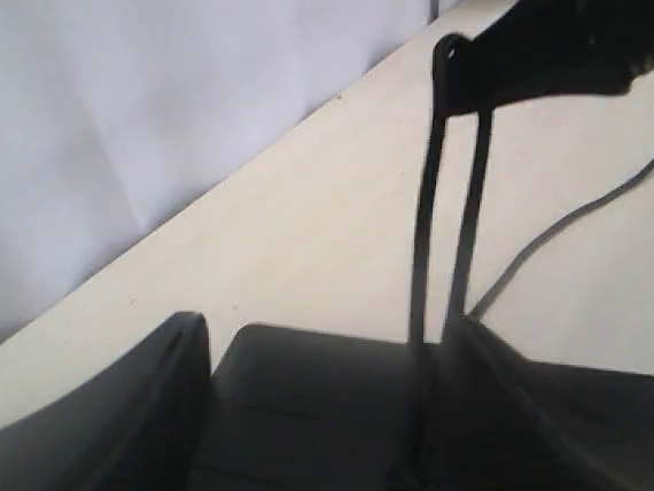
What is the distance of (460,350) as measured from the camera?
0.327ft

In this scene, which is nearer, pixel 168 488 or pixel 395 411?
pixel 168 488

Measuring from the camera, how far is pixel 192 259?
0.506 m

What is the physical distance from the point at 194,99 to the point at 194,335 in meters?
0.467

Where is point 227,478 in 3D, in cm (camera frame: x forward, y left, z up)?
(28.5, 4.9, -11.5)

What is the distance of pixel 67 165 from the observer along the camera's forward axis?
0.454m

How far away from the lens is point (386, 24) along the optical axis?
73.4 cm

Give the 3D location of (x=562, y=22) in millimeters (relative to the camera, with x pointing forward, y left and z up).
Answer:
(197, -82, 78)

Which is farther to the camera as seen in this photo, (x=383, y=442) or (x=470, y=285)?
(x=470, y=285)

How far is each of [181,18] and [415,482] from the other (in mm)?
411

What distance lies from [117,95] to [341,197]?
21.7 cm

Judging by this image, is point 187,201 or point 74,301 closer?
point 74,301

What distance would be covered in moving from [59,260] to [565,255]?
417 millimetres

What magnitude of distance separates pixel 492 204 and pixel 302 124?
0.255m

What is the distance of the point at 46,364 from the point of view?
1.444 feet

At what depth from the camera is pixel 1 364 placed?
0.446 m

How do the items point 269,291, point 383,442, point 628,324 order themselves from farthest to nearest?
point 269,291
point 628,324
point 383,442

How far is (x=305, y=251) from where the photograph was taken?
0.495m

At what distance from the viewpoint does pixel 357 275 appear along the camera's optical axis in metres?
0.465

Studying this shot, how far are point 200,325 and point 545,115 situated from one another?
0.581 meters

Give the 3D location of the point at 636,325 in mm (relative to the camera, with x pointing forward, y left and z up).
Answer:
(397, -214, -55)

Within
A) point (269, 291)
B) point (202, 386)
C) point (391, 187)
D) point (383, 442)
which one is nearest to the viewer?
point (202, 386)

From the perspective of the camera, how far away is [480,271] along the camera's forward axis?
1.482ft
